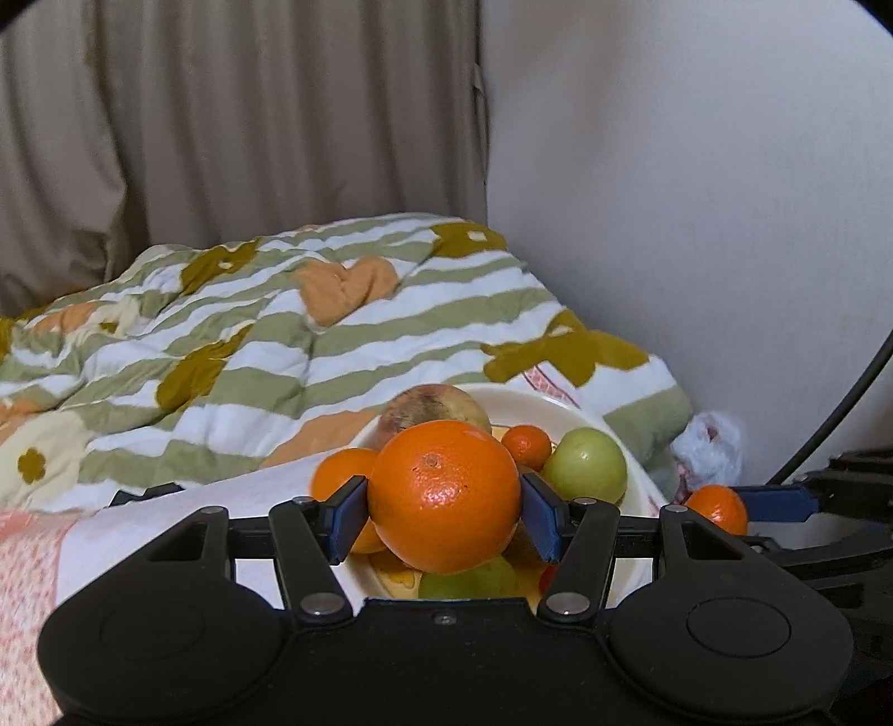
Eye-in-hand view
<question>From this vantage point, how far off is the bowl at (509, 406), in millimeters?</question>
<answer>313 mm</answer>
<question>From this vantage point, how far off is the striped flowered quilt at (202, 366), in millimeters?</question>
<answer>617 mm</answer>
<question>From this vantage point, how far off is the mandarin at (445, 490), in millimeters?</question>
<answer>128 mm</answer>
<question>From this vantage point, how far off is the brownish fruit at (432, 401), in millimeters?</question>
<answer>254 mm</answer>
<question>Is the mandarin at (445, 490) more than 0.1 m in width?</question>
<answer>no</answer>
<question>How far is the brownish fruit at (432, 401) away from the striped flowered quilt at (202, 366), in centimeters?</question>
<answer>54.3 cm</answer>
